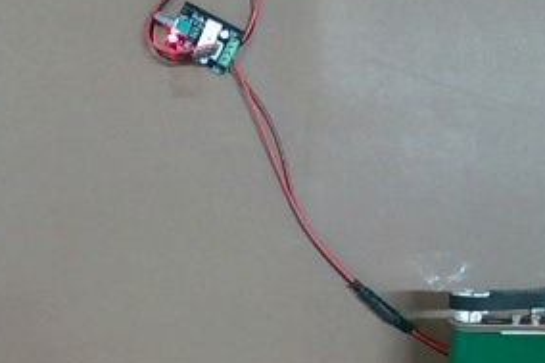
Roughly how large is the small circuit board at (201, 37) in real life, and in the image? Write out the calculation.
True size ≈ 5.3 cm
Edge pixels: (170, 22), (236, 54)
Size in pixels = √((236 − 170)² + (54 − 22)²) = 73 px
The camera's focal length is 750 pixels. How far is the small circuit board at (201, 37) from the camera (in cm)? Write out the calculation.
Depth = focal length × true size ÷ size in pixels = 750 × 5.3 ÷ 73 = 54.5 cm
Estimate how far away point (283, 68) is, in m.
0.553
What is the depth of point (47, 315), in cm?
57.9
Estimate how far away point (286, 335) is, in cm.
58.3
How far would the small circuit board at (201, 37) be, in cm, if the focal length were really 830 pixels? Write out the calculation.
Depth = focal length × true size ÷ size in pixels = 830 × 5.3 ÷ 73 = 60.3 cm
